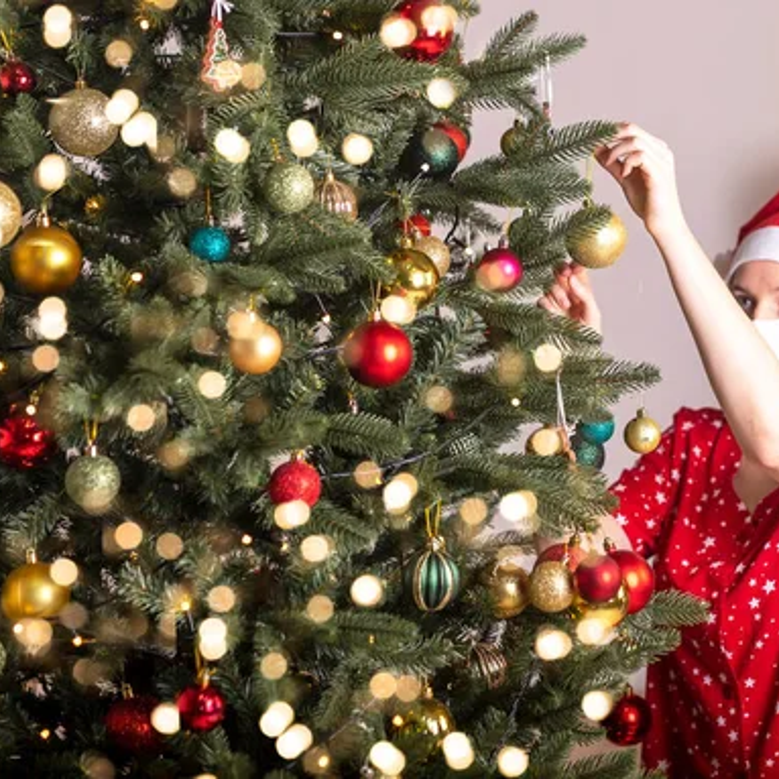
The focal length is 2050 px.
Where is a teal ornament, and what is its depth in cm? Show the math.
Pixel: (432, 578)
Opposite edges: (430, 611), (436, 535)
Apparent span = sqrt((436 - 430)^2 + (611 - 535)^2) = 76 px
Real span ≈ 7.3 cm
Distance from the camera = focal length * real span / apparent span = 2050 * 7.3 / 76 = 196.9 cm
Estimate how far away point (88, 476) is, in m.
1.873
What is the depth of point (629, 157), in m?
2.202
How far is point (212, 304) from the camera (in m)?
1.923
